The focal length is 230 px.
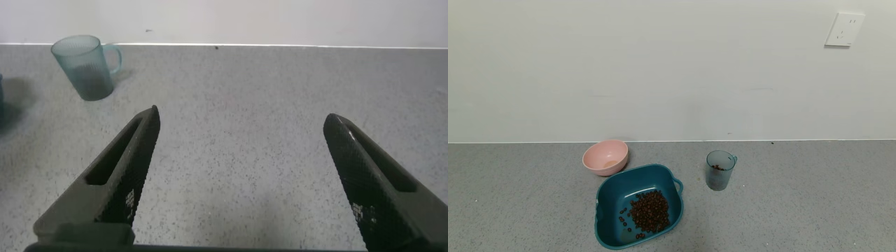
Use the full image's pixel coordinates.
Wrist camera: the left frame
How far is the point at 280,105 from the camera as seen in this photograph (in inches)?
19.31

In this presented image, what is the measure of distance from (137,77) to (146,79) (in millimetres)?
25

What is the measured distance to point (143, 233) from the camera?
0.995 ft

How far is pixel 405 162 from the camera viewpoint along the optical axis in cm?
39.5

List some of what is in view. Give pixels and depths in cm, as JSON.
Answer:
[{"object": "cup", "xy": [85, 65], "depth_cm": 42.1}]

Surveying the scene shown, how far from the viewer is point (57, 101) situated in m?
0.478

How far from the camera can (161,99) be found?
491 mm

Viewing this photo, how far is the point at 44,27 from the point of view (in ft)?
2.009

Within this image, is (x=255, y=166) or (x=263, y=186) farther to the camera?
(x=255, y=166)

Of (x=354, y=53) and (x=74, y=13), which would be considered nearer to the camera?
(x=74, y=13)

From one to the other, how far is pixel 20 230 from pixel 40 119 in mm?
222

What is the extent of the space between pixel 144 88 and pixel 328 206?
43.3 centimetres

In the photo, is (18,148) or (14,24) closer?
(18,148)

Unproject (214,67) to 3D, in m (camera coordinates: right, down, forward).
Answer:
(-0.018, -0.157, 0.584)

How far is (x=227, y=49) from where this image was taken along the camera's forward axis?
655 millimetres

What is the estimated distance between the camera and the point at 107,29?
2.042 ft

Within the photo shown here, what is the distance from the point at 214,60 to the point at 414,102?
0.482m

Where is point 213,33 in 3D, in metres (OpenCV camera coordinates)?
(-0.026, -0.269, 0.646)
